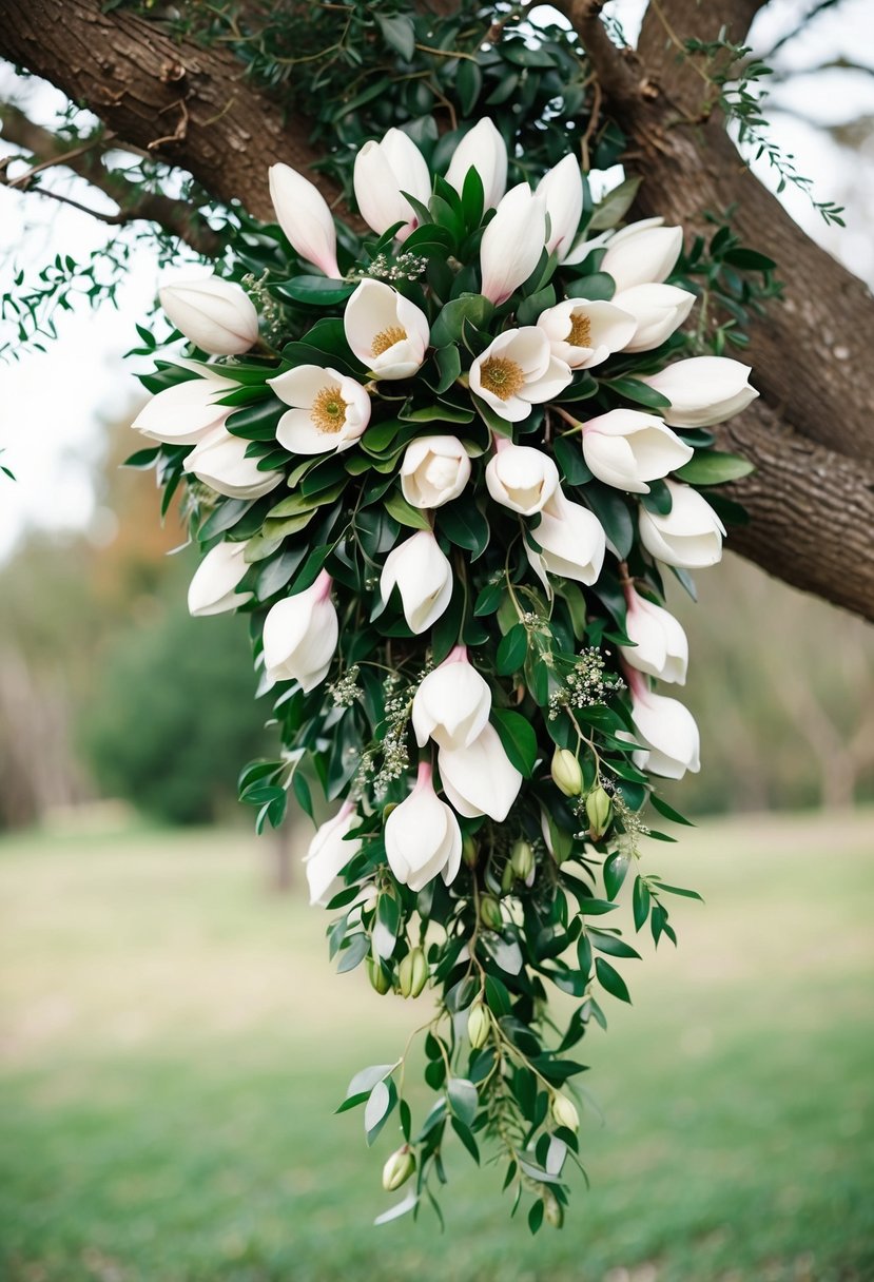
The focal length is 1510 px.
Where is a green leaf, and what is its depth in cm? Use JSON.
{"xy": [714, 468], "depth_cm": 106.9}
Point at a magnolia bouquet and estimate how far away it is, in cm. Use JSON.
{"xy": [457, 597], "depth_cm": 102.3}
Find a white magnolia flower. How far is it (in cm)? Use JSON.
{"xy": [423, 836], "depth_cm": 97.7}
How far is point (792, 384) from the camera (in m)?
1.355
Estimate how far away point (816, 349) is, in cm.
134.9
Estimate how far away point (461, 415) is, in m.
0.995
